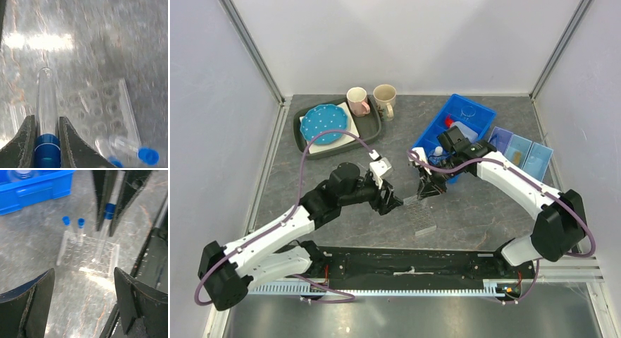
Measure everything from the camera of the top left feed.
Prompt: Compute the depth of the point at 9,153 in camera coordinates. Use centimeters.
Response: It's 9cm away.

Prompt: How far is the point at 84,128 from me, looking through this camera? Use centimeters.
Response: Somewhere near 30cm.

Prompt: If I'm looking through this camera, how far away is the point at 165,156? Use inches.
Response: Somewhere near 11in.

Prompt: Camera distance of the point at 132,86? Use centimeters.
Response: That's 30cm.

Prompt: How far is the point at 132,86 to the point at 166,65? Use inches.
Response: Looks like 2in.

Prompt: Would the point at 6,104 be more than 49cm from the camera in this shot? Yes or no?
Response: No

